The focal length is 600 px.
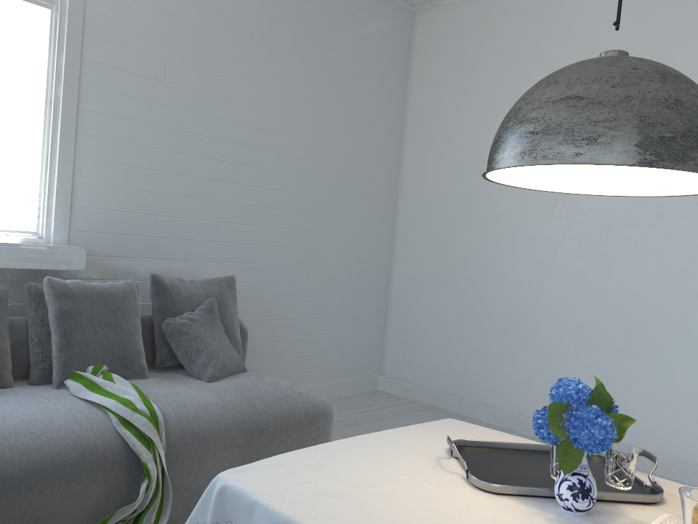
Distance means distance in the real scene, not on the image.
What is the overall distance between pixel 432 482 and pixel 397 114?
179 inches

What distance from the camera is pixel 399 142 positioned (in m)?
5.81

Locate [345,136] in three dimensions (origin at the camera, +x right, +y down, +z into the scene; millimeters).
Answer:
(-33, -1196, 5288)

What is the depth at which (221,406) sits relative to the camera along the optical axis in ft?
10.2

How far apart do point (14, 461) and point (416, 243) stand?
13.1 ft

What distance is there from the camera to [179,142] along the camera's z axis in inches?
164

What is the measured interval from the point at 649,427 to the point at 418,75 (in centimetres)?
360

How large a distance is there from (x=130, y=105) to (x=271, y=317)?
1917 millimetres

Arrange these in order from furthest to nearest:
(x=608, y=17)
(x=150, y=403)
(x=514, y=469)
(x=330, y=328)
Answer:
(x=330, y=328) > (x=608, y=17) > (x=150, y=403) > (x=514, y=469)

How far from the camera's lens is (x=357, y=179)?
5.45m

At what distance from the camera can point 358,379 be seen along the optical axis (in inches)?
224

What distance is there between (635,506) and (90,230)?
3.32 meters

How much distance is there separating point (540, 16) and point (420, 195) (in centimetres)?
178

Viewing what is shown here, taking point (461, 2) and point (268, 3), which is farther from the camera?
point (461, 2)

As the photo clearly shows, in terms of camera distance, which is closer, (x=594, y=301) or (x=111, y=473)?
(x=111, y=473)

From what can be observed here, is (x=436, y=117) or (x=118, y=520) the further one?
(x=436, y=117)

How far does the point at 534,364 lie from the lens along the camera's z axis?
15.8 ft

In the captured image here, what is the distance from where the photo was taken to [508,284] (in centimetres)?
499

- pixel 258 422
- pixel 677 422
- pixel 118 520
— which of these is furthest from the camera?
pixel 677 422

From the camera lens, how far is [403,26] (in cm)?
570

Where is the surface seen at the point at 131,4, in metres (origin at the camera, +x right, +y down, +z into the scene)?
(-1.38, -1.70, 3.82)

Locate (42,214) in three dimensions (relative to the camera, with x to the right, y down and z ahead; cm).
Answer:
(-183, -35, 361)

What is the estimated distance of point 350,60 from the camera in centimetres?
525
